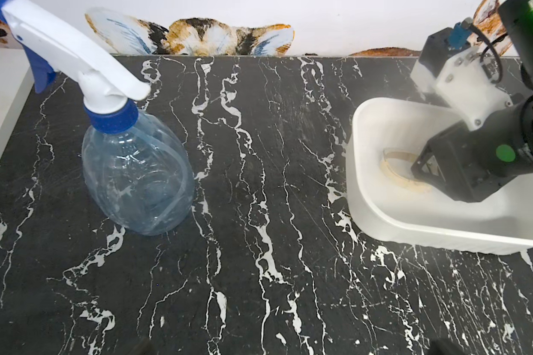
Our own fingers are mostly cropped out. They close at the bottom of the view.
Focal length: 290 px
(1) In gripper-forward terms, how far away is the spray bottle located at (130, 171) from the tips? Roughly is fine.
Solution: about 0.14 metres
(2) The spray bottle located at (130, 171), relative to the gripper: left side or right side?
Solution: left
